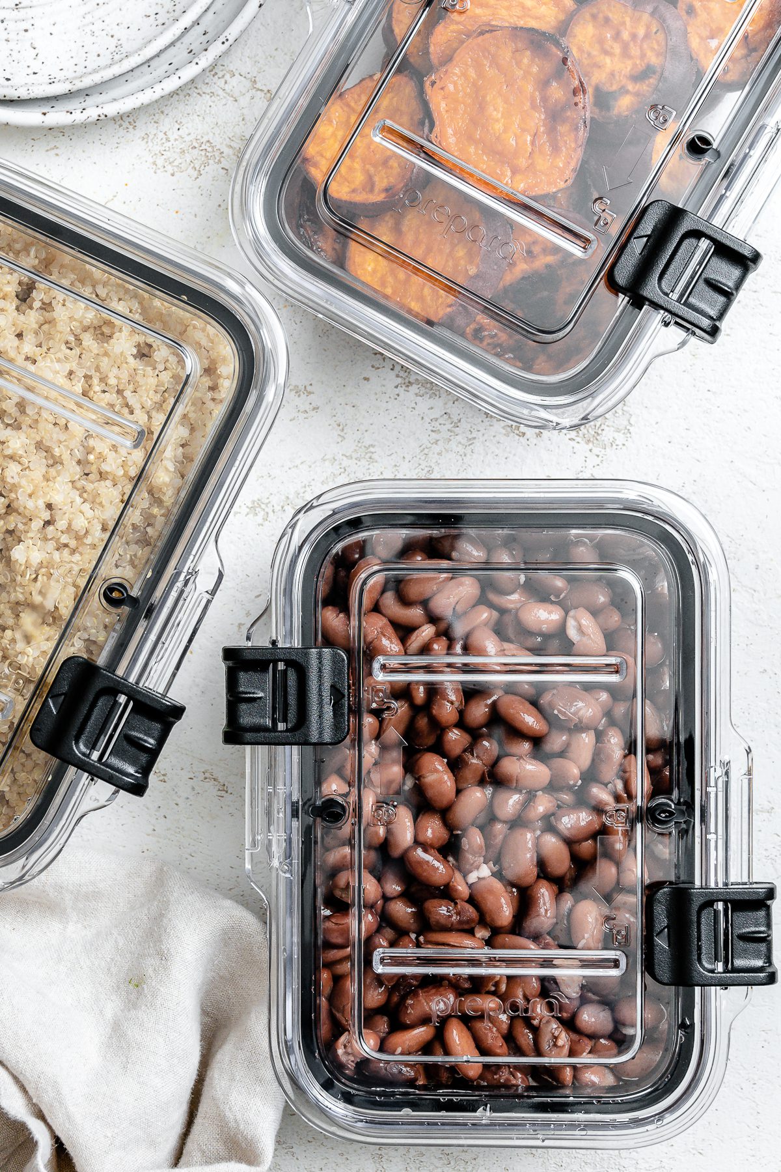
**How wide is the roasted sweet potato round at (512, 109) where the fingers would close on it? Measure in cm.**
5.0

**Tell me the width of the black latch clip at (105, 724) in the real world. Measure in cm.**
2.8

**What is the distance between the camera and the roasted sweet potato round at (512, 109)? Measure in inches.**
17.1

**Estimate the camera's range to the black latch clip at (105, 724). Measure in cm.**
41.9

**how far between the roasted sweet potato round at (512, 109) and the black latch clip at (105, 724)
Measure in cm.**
20.9

